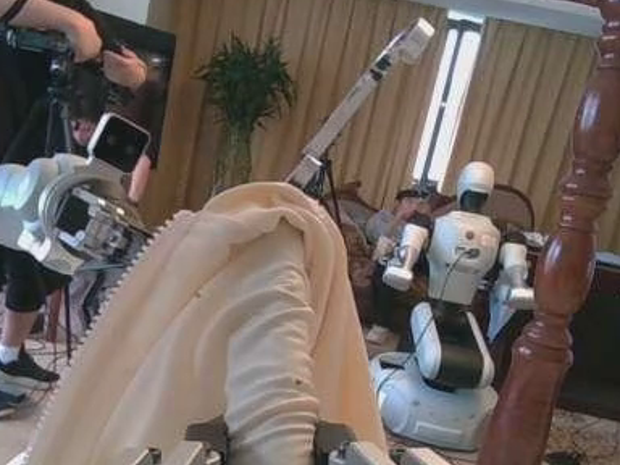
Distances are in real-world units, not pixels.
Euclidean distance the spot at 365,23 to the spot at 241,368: 5.1 m
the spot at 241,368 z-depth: 0.2 m
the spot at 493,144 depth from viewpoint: 5.1 m
